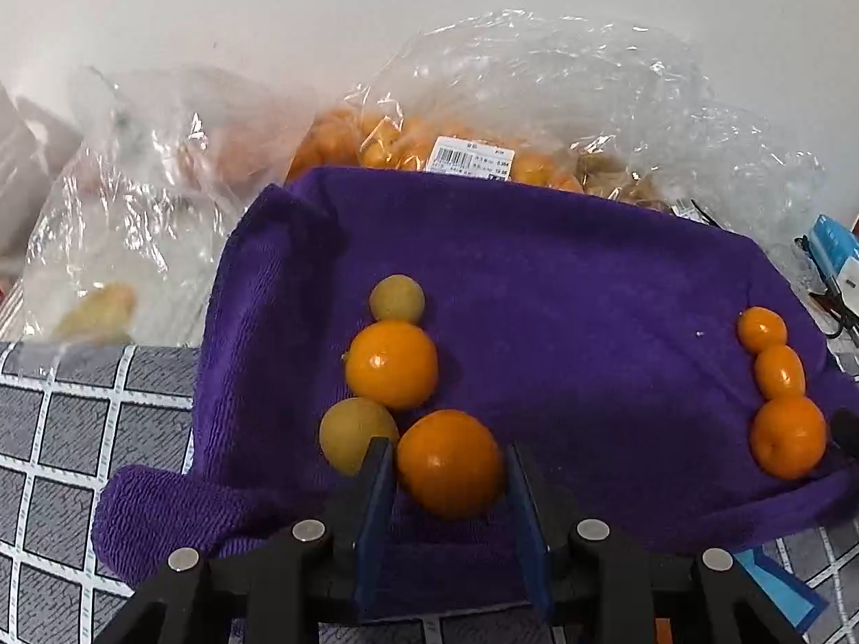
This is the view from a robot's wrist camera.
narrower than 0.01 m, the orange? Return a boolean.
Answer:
false
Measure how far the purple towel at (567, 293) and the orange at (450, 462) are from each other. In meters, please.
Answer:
about 0.150 m
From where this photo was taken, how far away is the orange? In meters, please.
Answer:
about 0.104 m
